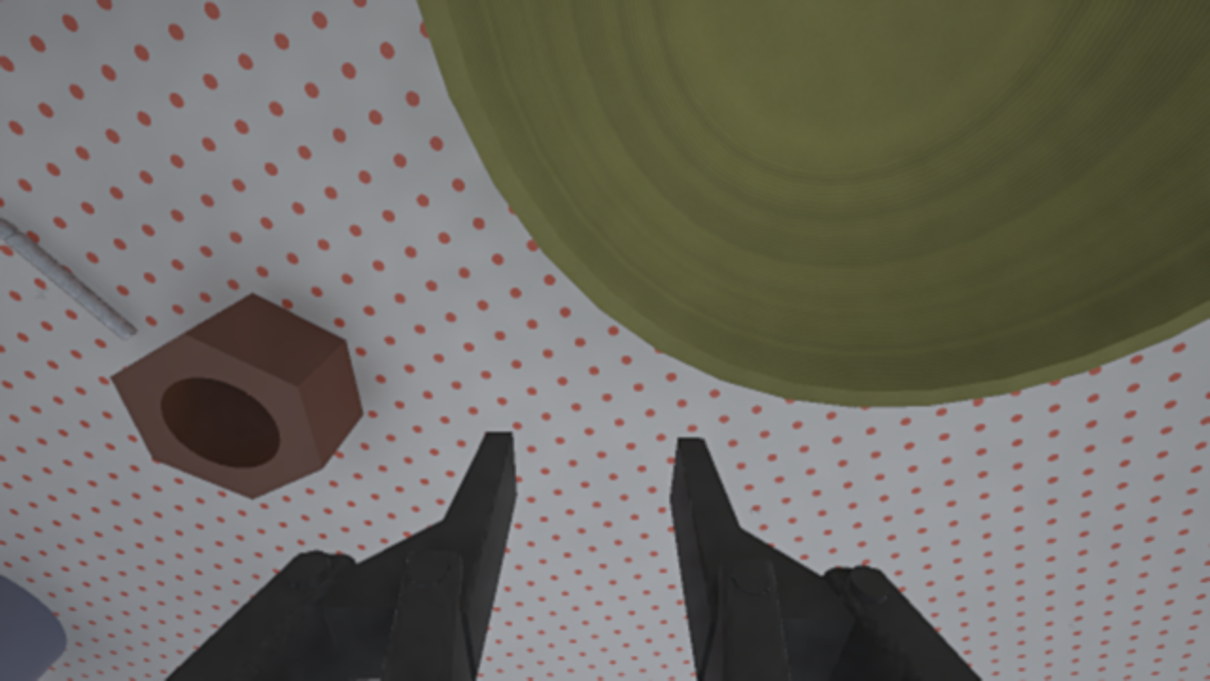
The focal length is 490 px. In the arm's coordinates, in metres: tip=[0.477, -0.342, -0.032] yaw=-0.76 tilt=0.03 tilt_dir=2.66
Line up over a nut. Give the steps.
Nut: pixel (231, 420)
Where the gripper would land: (600, 379)
Gap right in the picture ~ -0.089 m
Gap up in the picture ~ -0.011 m
Picture right, in the arm's axes = (cos(yaw), sin(yaw)) = (cos(-0.76), sin(-0.76)) = (0.725, -0.689)
Picture up, in the arm's axes = (-sin(yaw), cos(yaw)) = (0.689, 0.725)
Move = gap right * picture right + gap up * picture up = -0.089 * (0.725, -0.689) + (-0.011) * (0.689, 0.725) = (-0.072, 0.053) m
Goal = tip + move = (0.477, -0.342) + (-0.072, 0.053) = (0.405, -0.289) m
Length of the move = sqrt((-0.072)**2 + 0.053**2) = 0.089 m
Lined up to begin with (within 0.02 m)? 0.089 >= 0.02, so no
